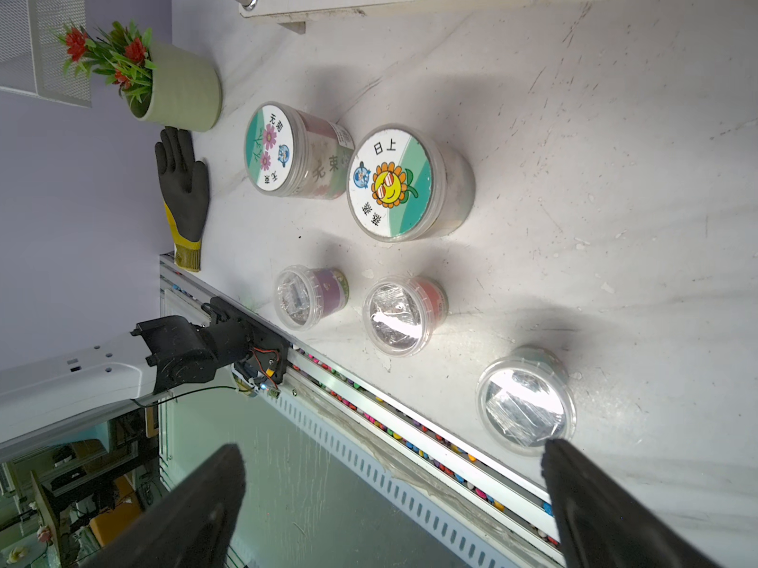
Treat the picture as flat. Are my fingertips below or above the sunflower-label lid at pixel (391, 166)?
Below.
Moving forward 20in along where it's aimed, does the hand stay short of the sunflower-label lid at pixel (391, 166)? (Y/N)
N.
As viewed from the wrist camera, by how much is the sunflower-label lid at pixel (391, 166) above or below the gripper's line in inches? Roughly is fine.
2 up
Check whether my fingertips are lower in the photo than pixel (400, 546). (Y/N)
N.
